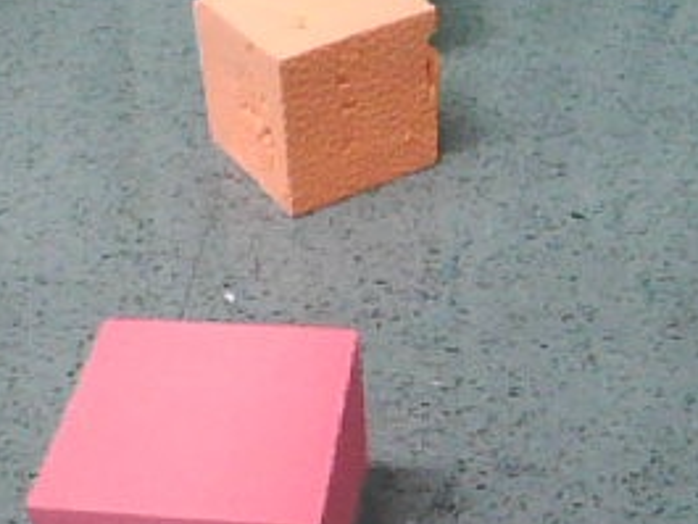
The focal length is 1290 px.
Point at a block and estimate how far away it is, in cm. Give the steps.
Position in the image: (206, 462)
Endpoints: (30, 497), (354, 509)
Size in pixels = sqrt((354 - 30)^2 + (509 - 497)^2) = 324 px
Physical size: about 7.0 cm
Depth = focal length * physical size / size in pixels = 1290 * 7.0 / 324 = 27.9 cm
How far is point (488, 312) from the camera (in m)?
0.395
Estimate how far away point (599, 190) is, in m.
0.440
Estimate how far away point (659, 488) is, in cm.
33.5
